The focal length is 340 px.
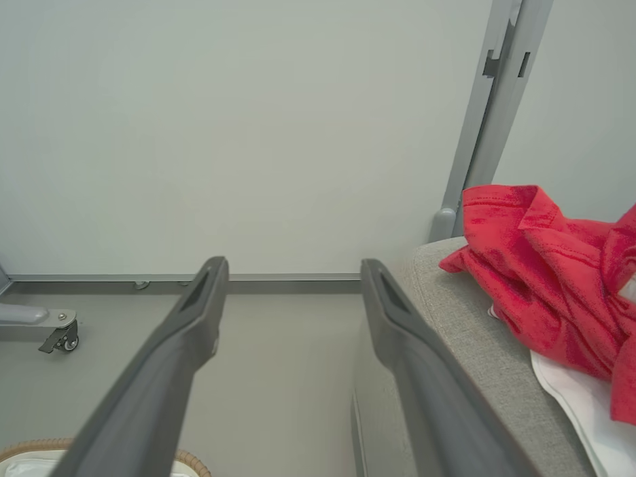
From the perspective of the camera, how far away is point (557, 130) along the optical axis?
0.577 meters

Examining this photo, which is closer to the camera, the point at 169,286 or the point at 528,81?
the point at 528,81

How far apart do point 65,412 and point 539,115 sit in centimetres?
92.6

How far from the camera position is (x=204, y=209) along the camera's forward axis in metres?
0.617

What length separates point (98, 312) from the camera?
0.698 m

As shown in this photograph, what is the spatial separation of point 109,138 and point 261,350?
1.552 ft

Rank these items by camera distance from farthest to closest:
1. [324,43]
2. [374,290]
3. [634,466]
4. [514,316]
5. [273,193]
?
[273,193] > [324,43] > [514,316] > [634,466] > [374,290]

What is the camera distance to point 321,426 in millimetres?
529

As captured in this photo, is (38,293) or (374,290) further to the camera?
(38,293)

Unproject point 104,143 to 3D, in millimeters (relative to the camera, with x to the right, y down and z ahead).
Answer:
(-364, -163, 532)

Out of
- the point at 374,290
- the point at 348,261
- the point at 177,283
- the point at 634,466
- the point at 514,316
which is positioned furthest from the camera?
the point at 177,283

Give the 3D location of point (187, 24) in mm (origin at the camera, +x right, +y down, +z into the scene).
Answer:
(-183, -303, 450)

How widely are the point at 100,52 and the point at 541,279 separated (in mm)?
601

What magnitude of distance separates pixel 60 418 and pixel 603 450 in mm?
696

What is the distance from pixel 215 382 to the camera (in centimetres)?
57.9

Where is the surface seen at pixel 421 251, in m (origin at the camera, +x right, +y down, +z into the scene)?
(0.115, 0.015, 0.389)

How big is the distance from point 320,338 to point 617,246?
1.709 ft

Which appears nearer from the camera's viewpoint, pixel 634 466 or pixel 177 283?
pixel 634 466

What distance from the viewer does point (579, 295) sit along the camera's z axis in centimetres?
21.2

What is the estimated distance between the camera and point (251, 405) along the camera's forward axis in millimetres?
550

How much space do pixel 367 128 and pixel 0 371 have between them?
823 mm

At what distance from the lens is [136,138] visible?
0.531m

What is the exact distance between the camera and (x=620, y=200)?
0.659 m
